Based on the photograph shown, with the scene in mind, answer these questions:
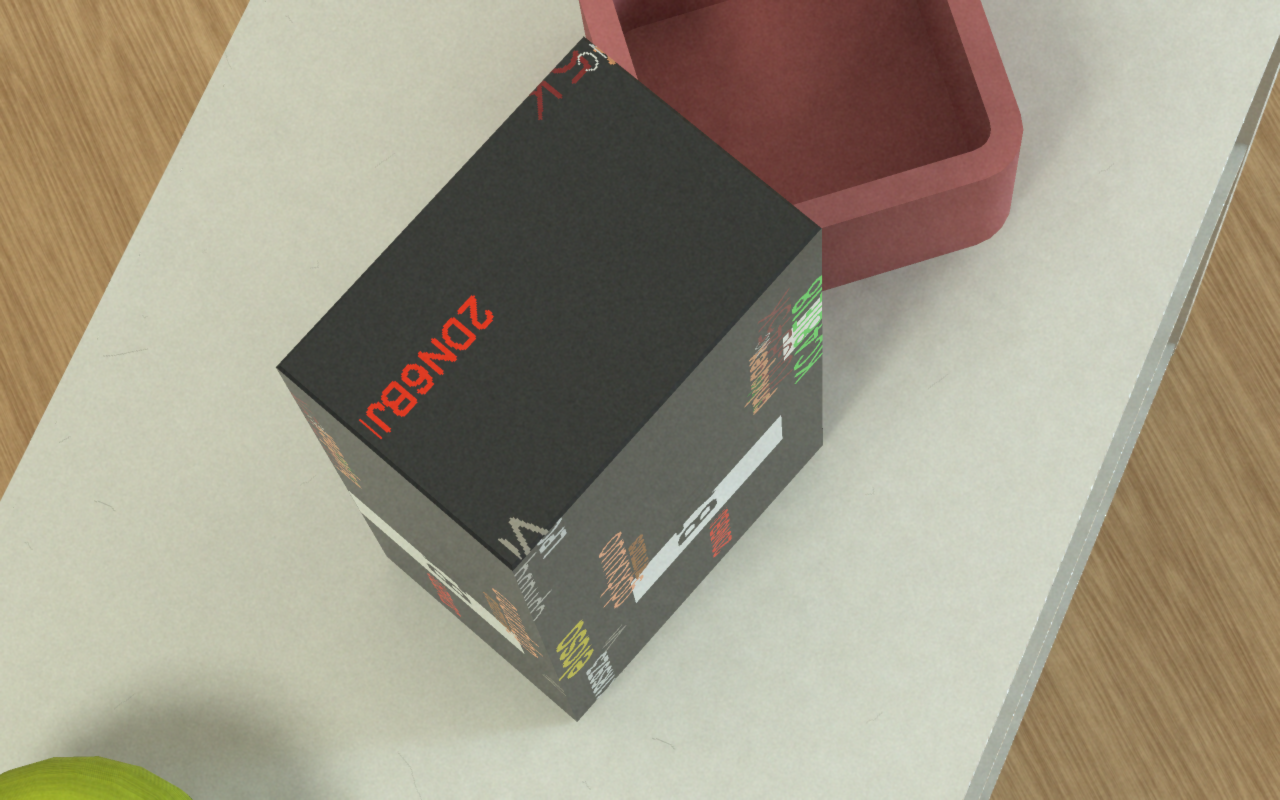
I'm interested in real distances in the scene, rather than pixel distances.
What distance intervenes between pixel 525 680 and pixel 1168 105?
22.5 centimetres

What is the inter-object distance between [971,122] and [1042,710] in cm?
51.2

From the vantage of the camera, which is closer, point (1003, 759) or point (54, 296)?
point (1003, 759)

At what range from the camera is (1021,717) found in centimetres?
127.0

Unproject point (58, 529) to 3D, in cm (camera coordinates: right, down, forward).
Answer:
(-14.9, 3.3, 82.7)

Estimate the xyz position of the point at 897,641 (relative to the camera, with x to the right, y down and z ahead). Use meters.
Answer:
(0.065, 0.061, 0.807)

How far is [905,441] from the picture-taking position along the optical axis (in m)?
0.82

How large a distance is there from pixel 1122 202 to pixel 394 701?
0.746 ft

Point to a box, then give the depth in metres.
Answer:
(575, 375), 0.650 metres

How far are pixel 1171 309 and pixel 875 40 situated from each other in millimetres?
257

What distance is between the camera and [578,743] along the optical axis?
0.81 metres

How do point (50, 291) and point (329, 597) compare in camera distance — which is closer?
point (329, 597)

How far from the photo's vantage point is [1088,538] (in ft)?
4.23

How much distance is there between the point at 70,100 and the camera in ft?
4.53

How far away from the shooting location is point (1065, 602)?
1.28 meters

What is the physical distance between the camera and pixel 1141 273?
830 millimetres

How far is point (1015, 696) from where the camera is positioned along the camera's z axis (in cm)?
103.7

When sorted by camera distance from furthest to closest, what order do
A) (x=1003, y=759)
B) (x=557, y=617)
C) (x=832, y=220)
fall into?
(x=1003, y=759) → (x=832, y=220) → (x=557, y=617)
